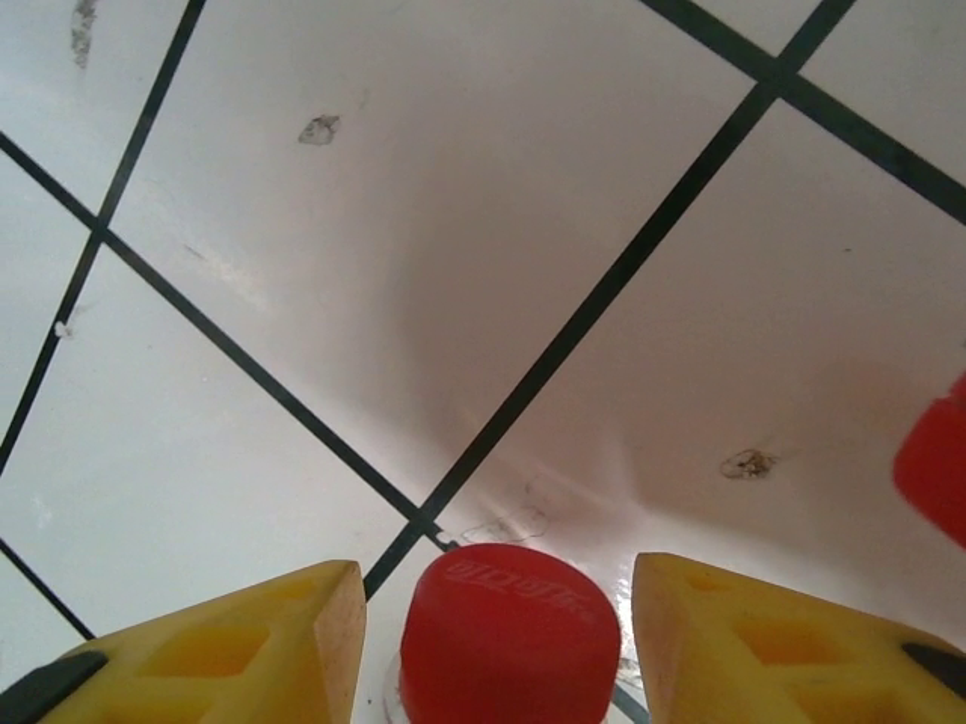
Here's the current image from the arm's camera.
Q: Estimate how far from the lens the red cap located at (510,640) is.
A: approximately 85 mm
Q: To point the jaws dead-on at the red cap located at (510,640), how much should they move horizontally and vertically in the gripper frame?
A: 2 mm right and 0 mm down
